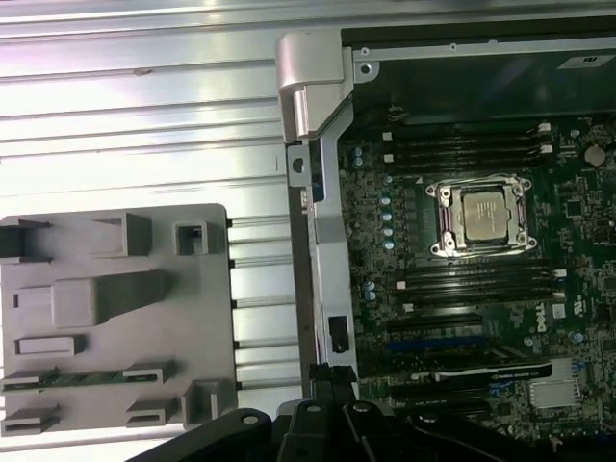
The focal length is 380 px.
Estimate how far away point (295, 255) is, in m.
0.357
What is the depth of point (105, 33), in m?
0.379
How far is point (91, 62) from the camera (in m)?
0.378
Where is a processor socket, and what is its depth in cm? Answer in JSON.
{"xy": [482, 211], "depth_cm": 35.4}
